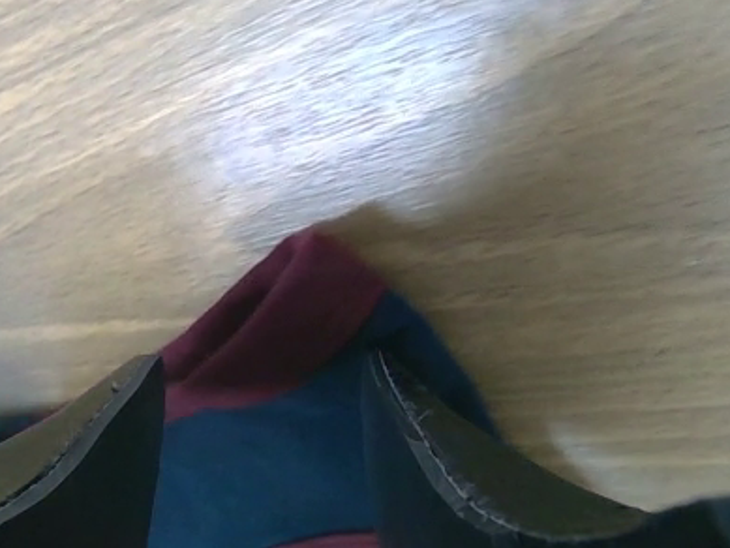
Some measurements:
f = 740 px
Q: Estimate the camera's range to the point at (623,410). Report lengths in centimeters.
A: about 13.7 cm
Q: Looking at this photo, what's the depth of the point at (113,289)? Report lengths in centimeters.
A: about 17.8 cm
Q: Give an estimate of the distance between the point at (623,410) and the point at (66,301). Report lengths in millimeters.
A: about 134 mm
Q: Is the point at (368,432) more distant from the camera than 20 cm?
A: no
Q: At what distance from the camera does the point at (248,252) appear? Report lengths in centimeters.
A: about 15.7 cm
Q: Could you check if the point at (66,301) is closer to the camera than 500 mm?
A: yes
